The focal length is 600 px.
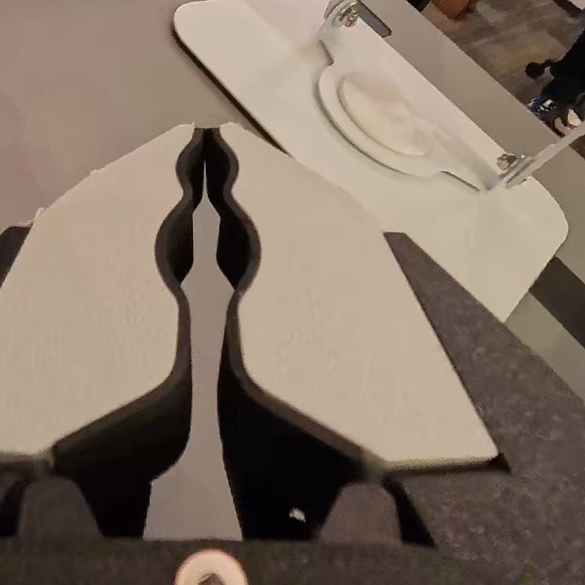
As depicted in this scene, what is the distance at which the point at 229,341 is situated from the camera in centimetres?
7.8

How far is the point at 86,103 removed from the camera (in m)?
0.234

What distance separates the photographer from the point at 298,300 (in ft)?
0.277

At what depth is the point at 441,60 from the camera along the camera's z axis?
43.5 centimetres

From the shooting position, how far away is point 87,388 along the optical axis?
0.231 ft

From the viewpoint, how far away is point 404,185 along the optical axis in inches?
12.32

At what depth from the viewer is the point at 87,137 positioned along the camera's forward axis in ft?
0.740
